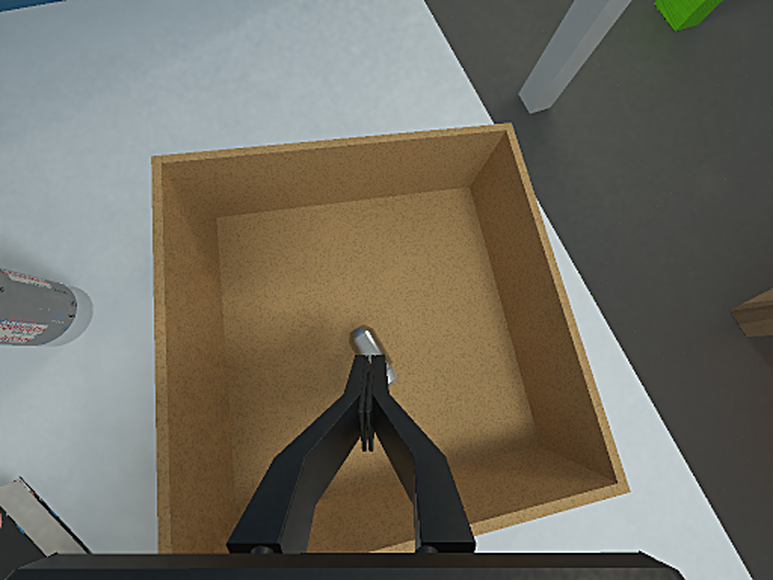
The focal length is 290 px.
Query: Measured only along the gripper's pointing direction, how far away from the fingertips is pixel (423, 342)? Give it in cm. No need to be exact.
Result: 11 cm
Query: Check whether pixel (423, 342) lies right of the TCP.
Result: yes
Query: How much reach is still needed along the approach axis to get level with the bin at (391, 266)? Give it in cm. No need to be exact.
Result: 15 cm
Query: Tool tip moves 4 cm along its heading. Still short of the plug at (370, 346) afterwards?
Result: yes
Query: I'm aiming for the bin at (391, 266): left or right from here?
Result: right
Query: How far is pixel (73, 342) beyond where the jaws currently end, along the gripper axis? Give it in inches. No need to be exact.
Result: 3 in
